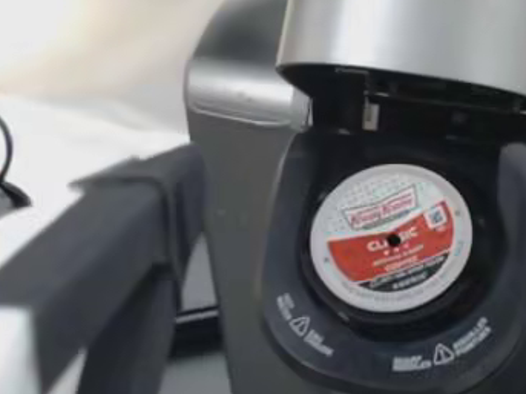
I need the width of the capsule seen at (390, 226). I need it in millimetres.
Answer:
51 mm wide.
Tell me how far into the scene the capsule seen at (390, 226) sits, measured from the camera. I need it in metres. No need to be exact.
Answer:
About 0.30 m from the camera.
